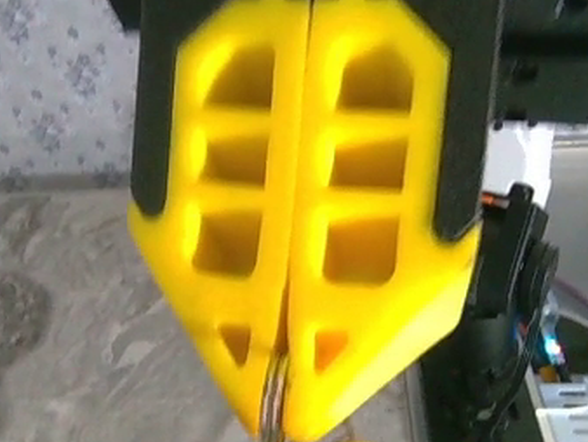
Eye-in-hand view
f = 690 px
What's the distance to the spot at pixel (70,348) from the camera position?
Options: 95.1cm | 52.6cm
52.6cm
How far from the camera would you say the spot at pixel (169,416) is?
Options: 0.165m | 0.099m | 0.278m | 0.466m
0.466m
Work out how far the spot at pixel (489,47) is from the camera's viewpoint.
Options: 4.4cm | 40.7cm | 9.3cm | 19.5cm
9.3cm
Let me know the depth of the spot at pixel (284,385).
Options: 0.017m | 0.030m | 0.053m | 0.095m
0.095m
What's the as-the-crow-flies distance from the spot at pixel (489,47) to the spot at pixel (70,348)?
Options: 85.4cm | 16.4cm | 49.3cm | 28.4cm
49.3cm
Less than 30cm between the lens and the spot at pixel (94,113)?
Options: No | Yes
No
